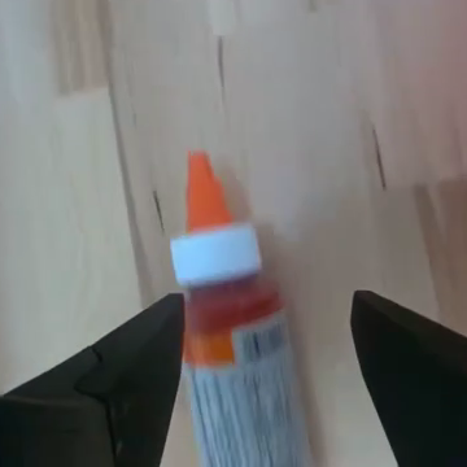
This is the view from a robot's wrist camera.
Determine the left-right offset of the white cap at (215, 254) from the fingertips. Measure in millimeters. left: 16
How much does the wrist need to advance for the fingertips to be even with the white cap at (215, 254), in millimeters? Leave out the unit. 19
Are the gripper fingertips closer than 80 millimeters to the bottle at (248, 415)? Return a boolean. true
